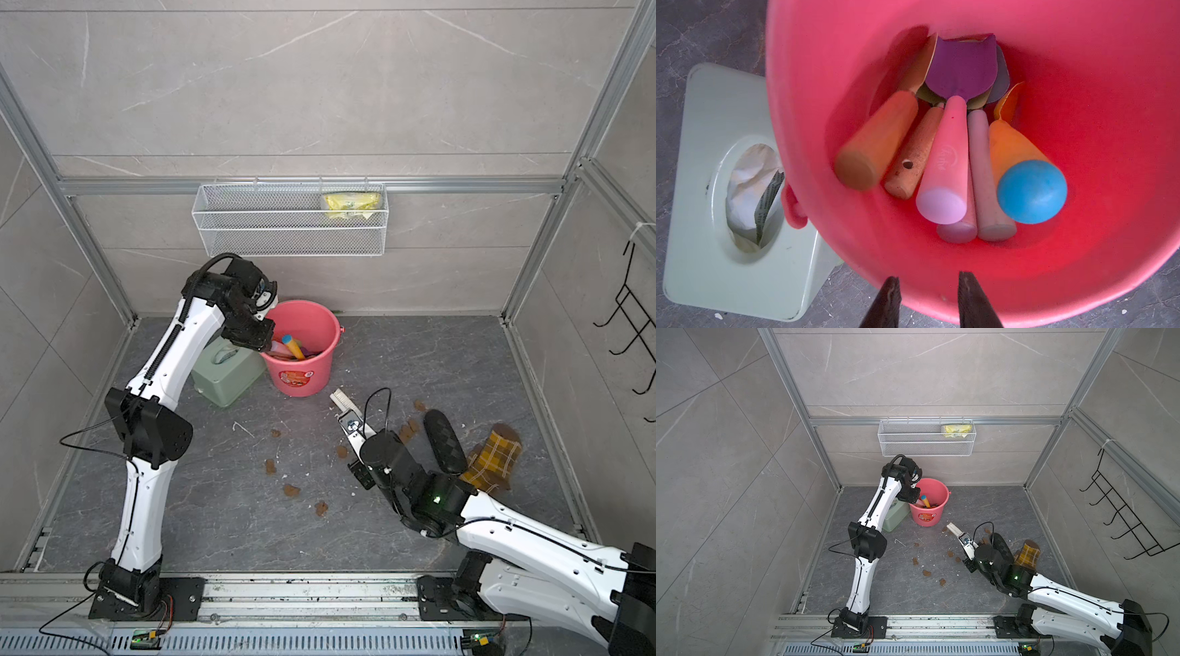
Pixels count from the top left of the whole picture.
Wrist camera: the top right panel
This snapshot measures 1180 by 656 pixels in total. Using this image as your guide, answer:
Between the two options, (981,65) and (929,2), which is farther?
(981,65)

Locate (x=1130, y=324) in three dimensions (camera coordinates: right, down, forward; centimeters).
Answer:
(30.3, 21.4, 30.7)

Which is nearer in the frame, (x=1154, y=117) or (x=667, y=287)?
(x=1154, y=117)

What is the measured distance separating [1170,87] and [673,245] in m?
0.334

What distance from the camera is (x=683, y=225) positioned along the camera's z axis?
174 mm

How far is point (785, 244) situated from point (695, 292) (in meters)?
0.075

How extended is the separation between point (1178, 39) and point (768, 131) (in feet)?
0.823

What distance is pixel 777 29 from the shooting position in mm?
84

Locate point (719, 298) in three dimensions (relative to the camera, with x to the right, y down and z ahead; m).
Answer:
(-0.151, 0.096, 0.181)

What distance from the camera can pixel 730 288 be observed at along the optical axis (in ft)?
0.590

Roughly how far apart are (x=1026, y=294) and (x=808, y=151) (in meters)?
0.119

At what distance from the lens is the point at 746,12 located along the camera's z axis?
249mm

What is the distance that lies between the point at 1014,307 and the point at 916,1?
16.7 centimetres

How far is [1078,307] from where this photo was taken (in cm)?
10.4

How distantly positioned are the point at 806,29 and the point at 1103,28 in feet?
0.542

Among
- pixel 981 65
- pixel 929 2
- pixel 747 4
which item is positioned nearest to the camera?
pixel 929 2

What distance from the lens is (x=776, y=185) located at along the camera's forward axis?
0.593 feet

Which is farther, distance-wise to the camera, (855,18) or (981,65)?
(981,65)

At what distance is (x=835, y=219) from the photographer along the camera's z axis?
0.099m

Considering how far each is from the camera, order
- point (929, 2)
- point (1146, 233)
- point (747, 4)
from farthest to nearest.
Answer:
point (747, 4)
point (929, 2)
point (1146, 233)

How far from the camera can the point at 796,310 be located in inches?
7.25

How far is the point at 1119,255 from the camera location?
4.30 inches

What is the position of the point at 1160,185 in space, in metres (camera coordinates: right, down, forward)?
(0.126, 0.010, 0.110)
